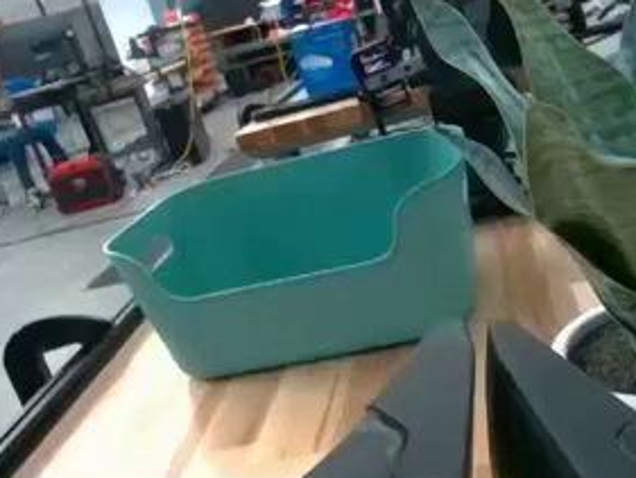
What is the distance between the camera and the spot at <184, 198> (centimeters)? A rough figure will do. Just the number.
69
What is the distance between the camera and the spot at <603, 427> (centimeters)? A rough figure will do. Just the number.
7
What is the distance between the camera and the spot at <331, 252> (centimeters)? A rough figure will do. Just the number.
70
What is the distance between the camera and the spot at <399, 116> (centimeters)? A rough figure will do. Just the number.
178
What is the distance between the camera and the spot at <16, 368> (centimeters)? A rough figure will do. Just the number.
71
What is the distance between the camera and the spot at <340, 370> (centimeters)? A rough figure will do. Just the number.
54
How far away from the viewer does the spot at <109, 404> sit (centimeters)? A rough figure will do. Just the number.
61
